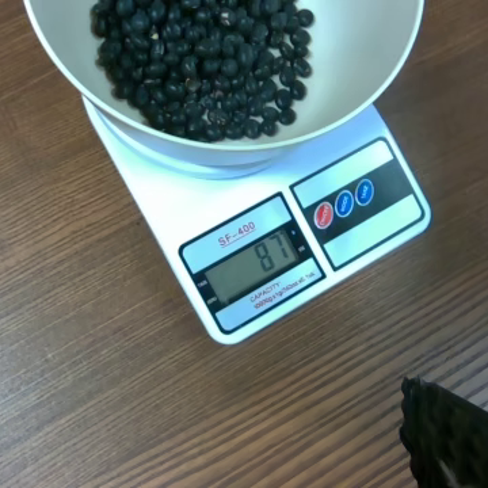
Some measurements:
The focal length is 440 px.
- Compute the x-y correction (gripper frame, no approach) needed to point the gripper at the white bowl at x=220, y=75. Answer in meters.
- 0.007 m right; 0.051 m up
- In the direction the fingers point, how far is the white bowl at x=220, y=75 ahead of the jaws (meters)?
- Roughly 0.168 m
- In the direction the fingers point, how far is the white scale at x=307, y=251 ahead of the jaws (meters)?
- Roughly 0.153 m
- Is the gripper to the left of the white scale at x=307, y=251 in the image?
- Yes
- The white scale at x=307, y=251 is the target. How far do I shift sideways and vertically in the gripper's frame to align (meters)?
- 0.057 m right; 0.041 m down
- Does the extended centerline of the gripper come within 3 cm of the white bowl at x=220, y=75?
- No
